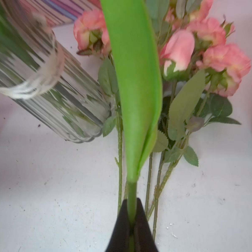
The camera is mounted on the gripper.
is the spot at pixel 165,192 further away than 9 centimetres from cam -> yes
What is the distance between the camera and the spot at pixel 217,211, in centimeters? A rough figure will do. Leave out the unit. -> 19
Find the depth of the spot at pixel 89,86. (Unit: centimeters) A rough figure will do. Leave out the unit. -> 20
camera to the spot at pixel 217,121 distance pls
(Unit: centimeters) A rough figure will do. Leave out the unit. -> 21
